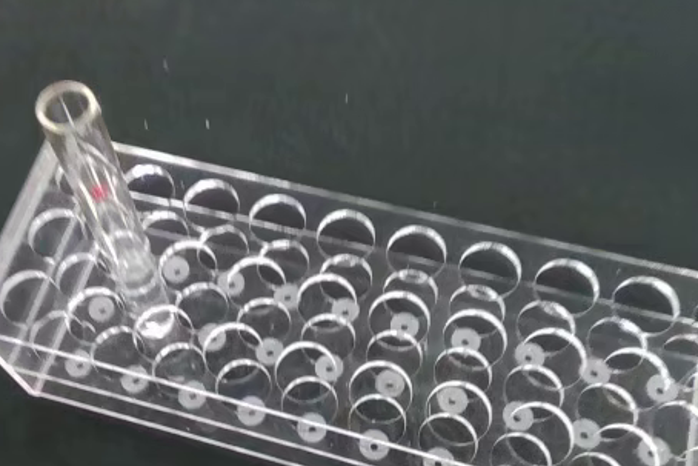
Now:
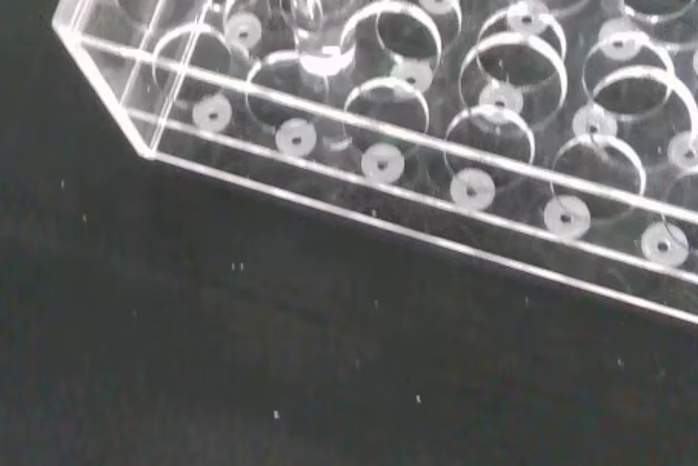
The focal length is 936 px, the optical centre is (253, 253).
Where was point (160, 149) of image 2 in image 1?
[42, 391]
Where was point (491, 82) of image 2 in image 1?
[262, 337]
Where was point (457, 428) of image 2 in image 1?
out of view
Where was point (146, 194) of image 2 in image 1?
[33, 422]
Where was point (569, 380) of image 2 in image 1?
out of view
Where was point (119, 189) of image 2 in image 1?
[14, 420]
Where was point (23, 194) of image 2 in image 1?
out of view
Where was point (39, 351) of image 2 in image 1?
out of view
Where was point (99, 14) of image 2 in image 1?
out of view
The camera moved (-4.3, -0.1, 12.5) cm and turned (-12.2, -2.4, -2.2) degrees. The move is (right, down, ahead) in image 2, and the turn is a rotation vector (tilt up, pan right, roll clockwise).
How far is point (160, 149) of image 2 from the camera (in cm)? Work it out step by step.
Same point in image 1: (42, 391)
Lens distortion: small
With the camera's turn undone = (42, 391) rotated by (12.2, 2.4, 2.2) degrees = (83, 183)
Parallax in x = 83 - 160 = -77 px
Pixels from centre = 83 - 253 = -170 px
Depth = (focal length × move right - pixels from centre × move ahead) / parallax = (936 × (-4.3) - (-170) × 12.5) / (-77) = (-4024.8 - (-2125)) / (-77) = -1899.8 / (-77) = 24.7 cm
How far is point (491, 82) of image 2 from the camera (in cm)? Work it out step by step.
Same point in image 1: (262, 337)
Lens distortion: small
With the camera's turn undone = (262, 337) rotated by (12.2, 2.4, 2.2) degrees = (302, 138)
Parallax in x = 302 - 491 = -189 px
Pixels from centre = 302 - 253 = 49 px
Depth = (focal length × move right - pixels from centre × move ahead) / parallax = (936 × (-4.3) - 49 × 12.5) / (-189) = (-4024.8 - 612.5) / (-189) = -4637.3 / (-189) = 24.5 cm
